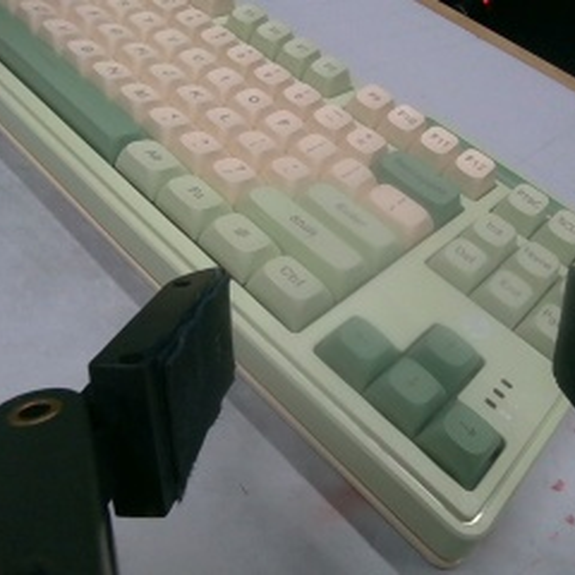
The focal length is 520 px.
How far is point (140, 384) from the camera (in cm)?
6.6
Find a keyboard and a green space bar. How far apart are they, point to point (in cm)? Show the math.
Keyboard: at (247, 161), depth ~ 19.7 cm
Green space bar: at (106, 125), depth ~ 18.7 cm
Offset across the image ~ 5.1 cm
Depth offset = 19.7 - 18.7 = 1.0 cm
Straight-line distance = sqrt(offset across the image**2 + depth offset**2) = sqrt(5.1**2 + 1.0**2) = 5.2 cm
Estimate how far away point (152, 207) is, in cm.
17.5
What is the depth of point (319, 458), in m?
0.15
